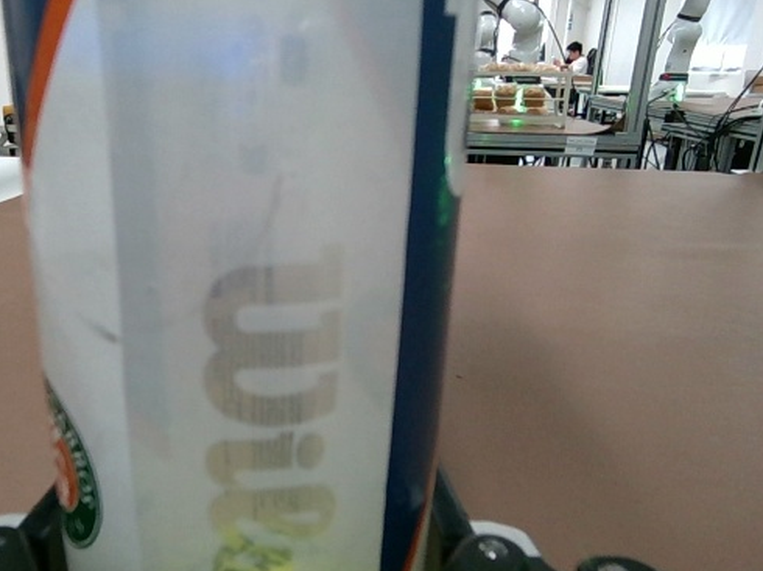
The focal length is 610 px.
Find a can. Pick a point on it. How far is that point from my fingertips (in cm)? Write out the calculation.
Where the fingertips would meet: pixel (259, 497), depth ≈ 16.4 cm
Can: pixel (242, 64), depth ≈ 7.0 cm
Forward = object depth − fingertip depth = 7.0 − 16.4 = -9.4 cm
Right of the fingertips ≈ 0.4 cm
Down from the fingertips ≈ -8.6 cm
Total distance = √(forward² + right² + down²) = √((-9.4)² + 0.4² + (-8.6)²) = 12.7 cm
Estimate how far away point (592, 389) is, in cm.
35.5
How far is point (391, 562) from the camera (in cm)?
9.6
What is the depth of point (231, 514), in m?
0.086
